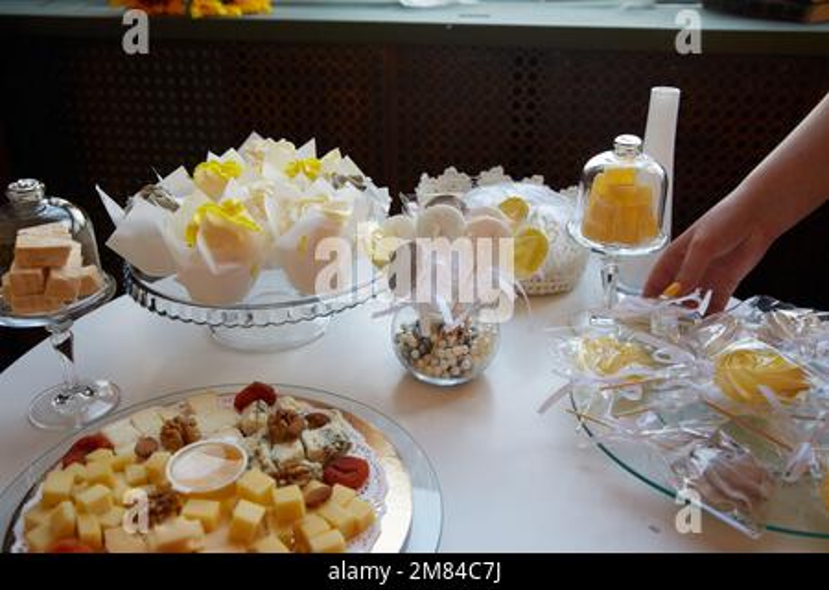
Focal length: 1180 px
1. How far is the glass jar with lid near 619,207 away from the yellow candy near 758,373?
Around 25.1 cm
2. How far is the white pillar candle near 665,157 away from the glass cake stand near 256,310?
Around 52.1 cm
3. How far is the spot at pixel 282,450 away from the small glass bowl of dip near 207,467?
Around 7.2 cm
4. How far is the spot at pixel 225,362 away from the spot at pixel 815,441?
Around 62.1 cm
